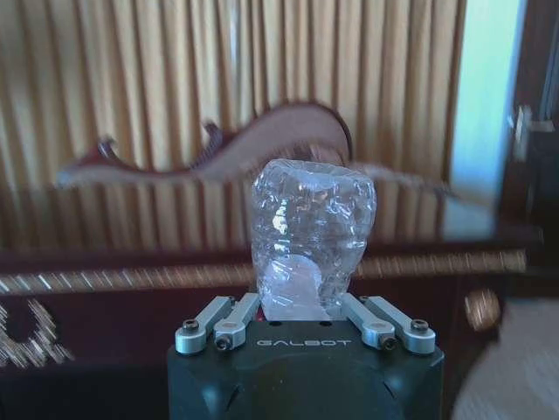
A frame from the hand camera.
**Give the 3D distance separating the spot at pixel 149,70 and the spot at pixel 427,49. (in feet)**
6.4 ft

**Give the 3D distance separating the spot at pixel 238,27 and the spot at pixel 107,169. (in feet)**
4.1 ft

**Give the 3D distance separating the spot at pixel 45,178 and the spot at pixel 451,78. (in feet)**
9.8 ft

